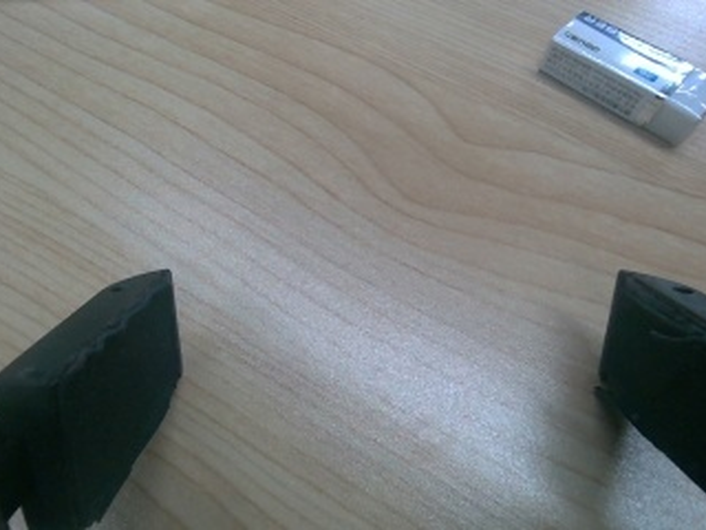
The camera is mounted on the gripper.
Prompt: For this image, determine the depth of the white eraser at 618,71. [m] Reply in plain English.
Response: The z-distance from the camera to the white eraser at 618,71 is 0.125 metres.

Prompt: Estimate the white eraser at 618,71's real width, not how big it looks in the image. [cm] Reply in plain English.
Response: The real width of the white eraser at 618,71 is roughly 1.9 centimetres.

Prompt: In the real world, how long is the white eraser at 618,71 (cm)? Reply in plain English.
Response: In the real world, the longest dimension of the white eraser at 618,71 is about 4.2 centimetres.

